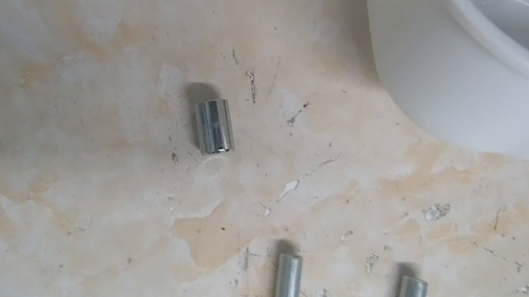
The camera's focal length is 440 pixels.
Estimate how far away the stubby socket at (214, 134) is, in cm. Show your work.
Physical span: about 2.5 cm
Opposite edges: (209, 100), (217, 153)
Span in the image = sqrt((217 - 209)^2 + (153 - 100)^2) = 54 px
Distance = focal length * physical span / span in the image = 440 * 2.5 / 54 = 20.4 cm
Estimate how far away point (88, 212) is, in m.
0.224
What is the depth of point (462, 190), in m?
0.236
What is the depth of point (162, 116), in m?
0.232
